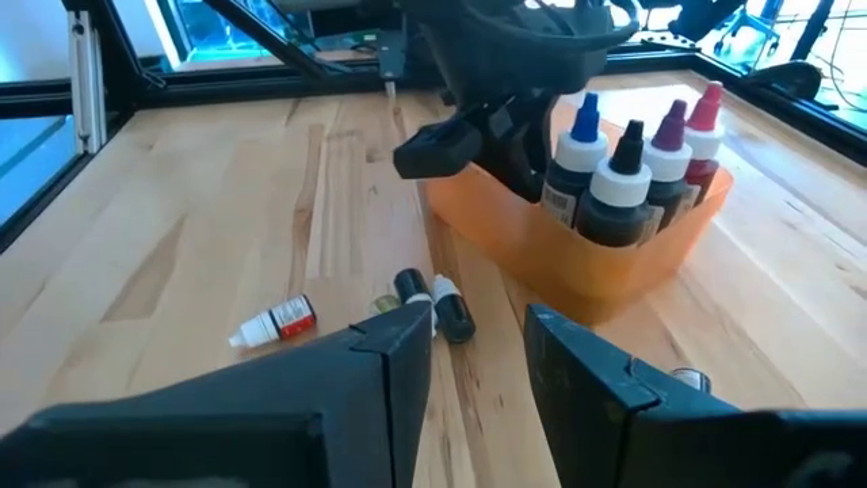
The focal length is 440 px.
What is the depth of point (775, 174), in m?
0.393
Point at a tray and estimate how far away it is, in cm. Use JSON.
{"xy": [596, 258], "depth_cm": 23.2}
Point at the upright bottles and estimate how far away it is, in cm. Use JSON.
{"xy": [630, 163], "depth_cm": 21.5}
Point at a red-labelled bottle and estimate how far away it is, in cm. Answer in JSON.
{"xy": [274, 323], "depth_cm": 25.2}
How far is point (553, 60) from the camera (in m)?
0.248
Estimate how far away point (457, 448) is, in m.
0.210
